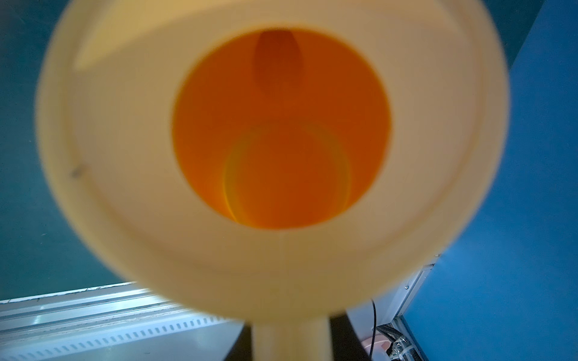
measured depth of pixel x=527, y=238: 0.292 meters
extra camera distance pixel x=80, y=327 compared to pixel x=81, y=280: 0.055 meters
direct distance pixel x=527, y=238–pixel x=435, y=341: 0.335 meters
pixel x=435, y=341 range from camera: 0.477 meters
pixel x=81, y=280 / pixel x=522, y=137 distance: 0.613 meters
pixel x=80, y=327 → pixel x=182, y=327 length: 0.149 meters
